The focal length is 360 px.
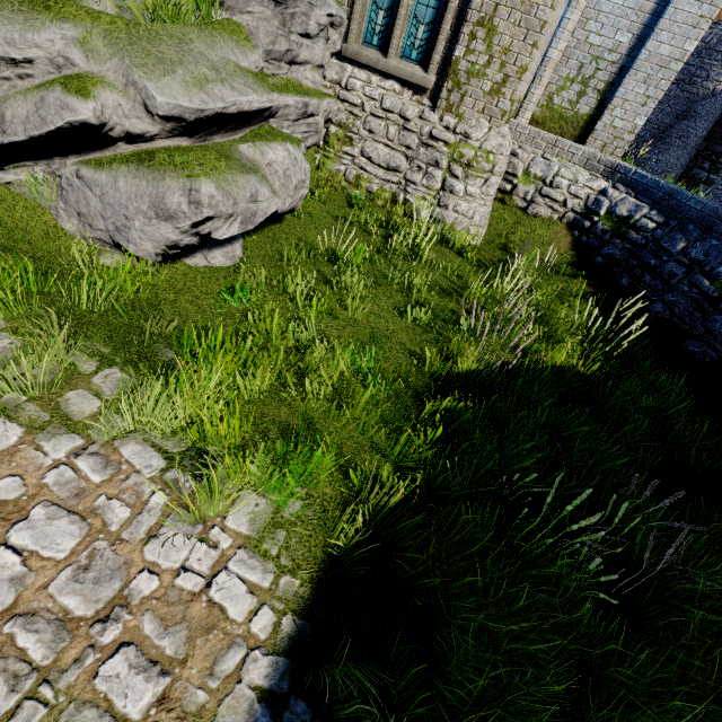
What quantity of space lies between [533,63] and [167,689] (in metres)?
11.4

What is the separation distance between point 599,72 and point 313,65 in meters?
7.26

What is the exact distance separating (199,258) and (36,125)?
2165 millimetres

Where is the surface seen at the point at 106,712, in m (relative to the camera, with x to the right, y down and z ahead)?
(-1.45, 2.01, 2.06)

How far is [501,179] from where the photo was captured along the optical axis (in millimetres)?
9430

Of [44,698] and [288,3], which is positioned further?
[288,3]

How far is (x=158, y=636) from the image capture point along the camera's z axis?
7.70ft

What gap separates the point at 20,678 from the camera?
80.5 inches

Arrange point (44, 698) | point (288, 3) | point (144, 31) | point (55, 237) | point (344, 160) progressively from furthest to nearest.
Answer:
point (344, 160)
point (288, 3)
point (55, 237)
point (144, 31)
point (44, 698)

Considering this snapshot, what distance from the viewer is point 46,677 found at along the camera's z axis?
2.08 meters

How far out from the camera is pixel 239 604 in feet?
8.57

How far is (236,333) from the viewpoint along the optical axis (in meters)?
4.88

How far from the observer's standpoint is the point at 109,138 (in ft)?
14.1

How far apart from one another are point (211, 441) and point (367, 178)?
8.58 m

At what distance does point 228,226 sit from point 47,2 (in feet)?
8.89

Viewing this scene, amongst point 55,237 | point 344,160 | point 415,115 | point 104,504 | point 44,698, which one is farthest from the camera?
point 344,160

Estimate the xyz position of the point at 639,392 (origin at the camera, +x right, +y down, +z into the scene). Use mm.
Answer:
(4520, 504, 5867)

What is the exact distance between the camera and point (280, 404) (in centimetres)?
404

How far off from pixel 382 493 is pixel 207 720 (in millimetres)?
1832

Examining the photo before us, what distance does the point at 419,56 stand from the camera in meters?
8.20

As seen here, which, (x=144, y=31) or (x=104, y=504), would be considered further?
(x=144, y=31)

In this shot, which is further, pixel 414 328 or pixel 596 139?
pixel 596 139

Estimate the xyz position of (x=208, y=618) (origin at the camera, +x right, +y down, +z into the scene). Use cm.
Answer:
(-106, 178, 250)
